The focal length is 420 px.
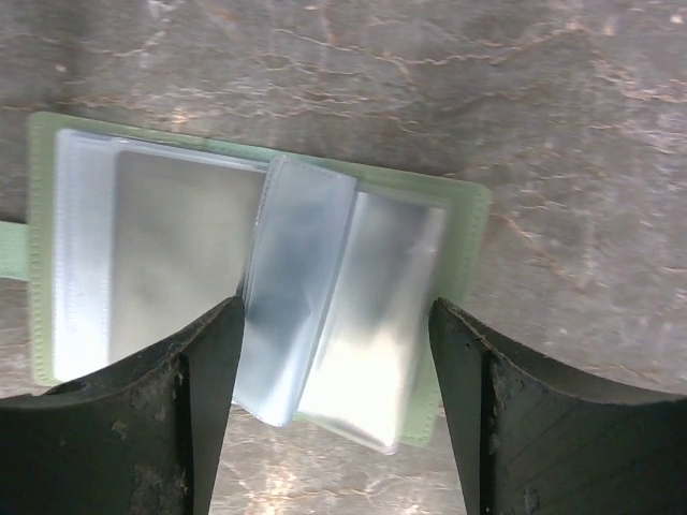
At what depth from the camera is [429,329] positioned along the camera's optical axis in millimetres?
162

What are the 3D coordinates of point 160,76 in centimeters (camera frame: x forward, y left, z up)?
(14.4, 6.2, 6.3)

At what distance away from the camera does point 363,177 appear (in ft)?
0.515

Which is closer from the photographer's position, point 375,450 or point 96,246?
point 96,246

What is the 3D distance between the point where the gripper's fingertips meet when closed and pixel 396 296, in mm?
31

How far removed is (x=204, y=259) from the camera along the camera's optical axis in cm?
16.0

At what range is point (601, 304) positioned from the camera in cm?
17.9

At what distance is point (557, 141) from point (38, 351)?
0.716 feet

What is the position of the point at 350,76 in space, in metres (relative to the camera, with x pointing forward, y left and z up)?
(0.148, -0.003, 0.065)

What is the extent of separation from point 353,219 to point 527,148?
0.236ft

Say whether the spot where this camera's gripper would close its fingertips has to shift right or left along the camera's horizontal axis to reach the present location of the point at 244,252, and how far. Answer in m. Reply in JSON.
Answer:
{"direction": "left", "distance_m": 0.035}

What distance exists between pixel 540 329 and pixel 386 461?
90mm

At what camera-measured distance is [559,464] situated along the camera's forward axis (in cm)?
6.5

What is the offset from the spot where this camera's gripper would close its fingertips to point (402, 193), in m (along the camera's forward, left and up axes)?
(0.010, -0.025, 0.042)

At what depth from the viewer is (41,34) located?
0.452 feet

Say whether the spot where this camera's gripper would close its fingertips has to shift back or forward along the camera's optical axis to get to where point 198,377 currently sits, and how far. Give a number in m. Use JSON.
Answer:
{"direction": "back", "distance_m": 0.048}

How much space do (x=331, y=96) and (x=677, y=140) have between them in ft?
0.449

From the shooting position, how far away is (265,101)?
14.8 cm

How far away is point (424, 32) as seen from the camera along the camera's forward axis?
0.147m

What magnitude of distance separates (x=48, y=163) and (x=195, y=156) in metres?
0.052

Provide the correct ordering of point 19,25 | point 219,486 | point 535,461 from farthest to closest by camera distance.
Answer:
point 219,486 > point 19,25 > point 535,461

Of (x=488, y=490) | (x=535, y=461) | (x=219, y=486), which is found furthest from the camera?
(x=219, y=486)

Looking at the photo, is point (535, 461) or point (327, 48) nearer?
point (535, 461)

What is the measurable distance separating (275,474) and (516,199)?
0.157 metres

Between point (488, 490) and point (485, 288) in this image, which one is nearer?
point (488, 490)

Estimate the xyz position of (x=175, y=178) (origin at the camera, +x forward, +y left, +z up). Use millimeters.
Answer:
(152, 60, 29)

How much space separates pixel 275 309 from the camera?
154 mm
